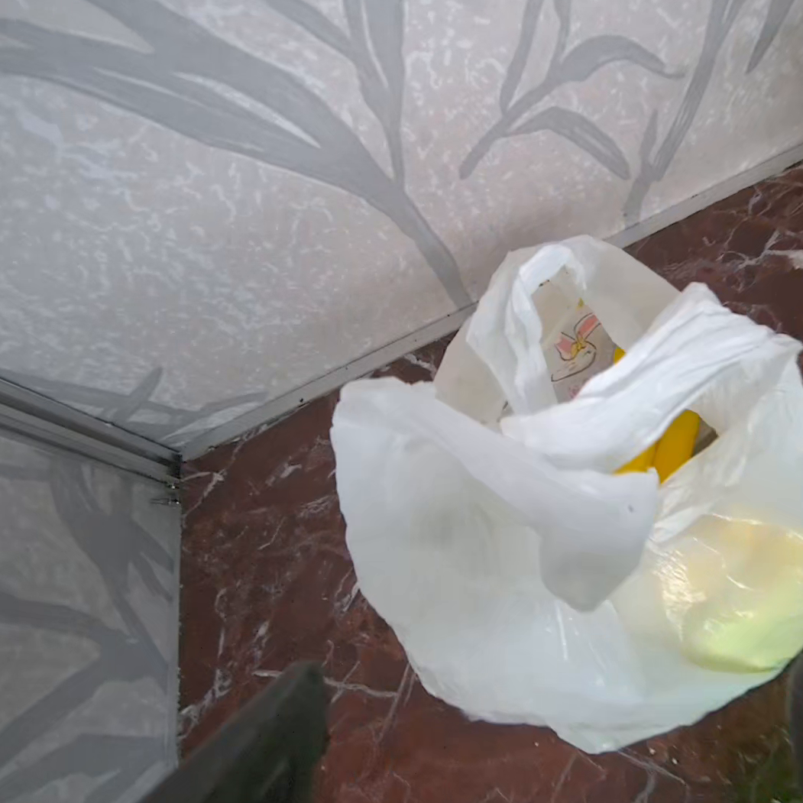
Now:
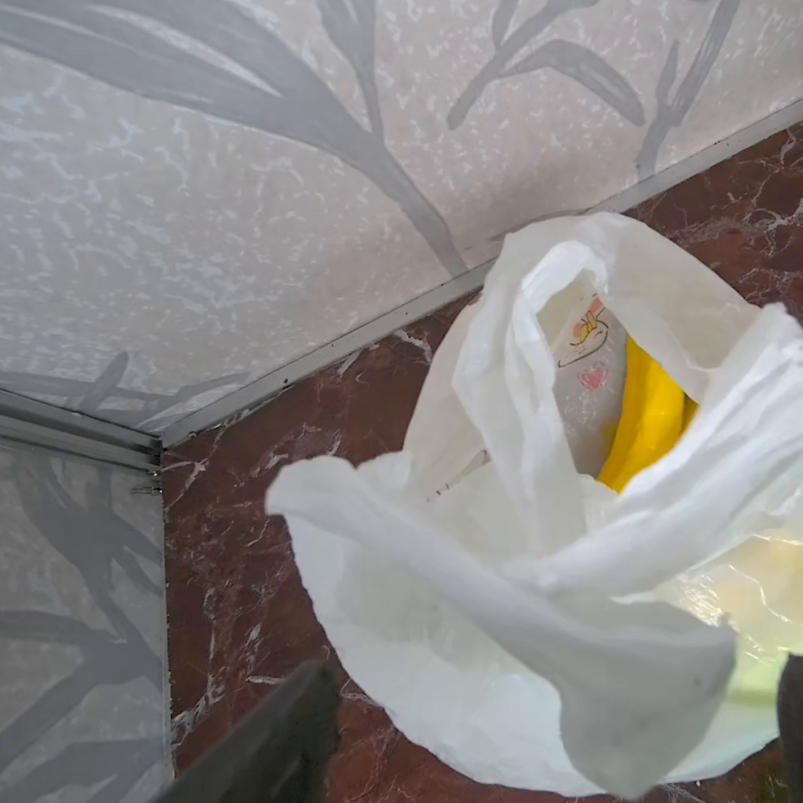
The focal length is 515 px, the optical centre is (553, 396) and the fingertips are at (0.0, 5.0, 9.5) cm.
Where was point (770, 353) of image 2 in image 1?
[688, 307]
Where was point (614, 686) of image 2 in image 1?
[579, 528]
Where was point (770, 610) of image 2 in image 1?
[729, 578]
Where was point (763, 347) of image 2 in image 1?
[683, 304]
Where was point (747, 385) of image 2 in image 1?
[671, 327]
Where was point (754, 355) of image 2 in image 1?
[677, 310]
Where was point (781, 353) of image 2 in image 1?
[696, 307]
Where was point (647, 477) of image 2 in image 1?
[600, 380]
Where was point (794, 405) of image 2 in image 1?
[703, 339]
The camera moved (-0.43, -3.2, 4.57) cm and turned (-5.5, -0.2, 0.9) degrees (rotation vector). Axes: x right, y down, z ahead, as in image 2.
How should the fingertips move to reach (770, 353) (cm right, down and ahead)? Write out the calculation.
Same point in image 1: (688, 307)
Lens distortion: small
Without the rotation = (688, 307) rotated by (5.5, 0.2, -0.9) degrees = (691, 253)
Disparity in y = 253 - 353 = -100 px
Pixels from centre = 253 - 396 = -143 px
Depth = (focal length × move down - pixels from centre × move ahead) / disparity = (515 × (-3.2) - (-143) × 4.57) / (-100) = (-1648 - (-653.51)) / (-100) = -994.49 / (-100) = 9.9 cm
Right of the camera = (x - centre x) × depth / focal length = (770 - 553) × 9.9 / 515 = 4.2 cm
Down from the camera = (y - centre y) × depth / focal length = (353 - 396) × 9.9 / 515 = -0.8 cm
Offset = (right, down, depth) - fingertips = (4.2, -0.8, 9.9) - (0.0, 5.0, 9.5) = (4.2, -5.8, 0.4) cm
Between the fingers? no
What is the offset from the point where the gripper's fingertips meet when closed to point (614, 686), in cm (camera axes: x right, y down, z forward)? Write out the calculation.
Same point in image 1: (579, 528)
Lens distortion: small
Without the rotation = (579, 528) rotated by (5.5, 0.2, -0.9) degrees = (582, 476)
Disparity in y = 476 - 686 = -210 px
Pixels from centre = 476 - 396 = 80 px
Depth = (focal length × move down - pixels from centre × move ahead) / disparity = (515 × (-3.2) - 80 × 4.57) / (-210) = (-1648 - 365.6) / (-210) = -2013.6 / (-210) = 9.6 cm
Right of the camera ≈ 1.1 cm
Down from the camera ≈ 5.1 cm
Offset = (right, down, depth) - fingertips = (1.1, 5.1, 9.6) - (0.0, 5.0, 9.5) = (1.1, 0.1, 0.1) cm
Between the fingers? yes
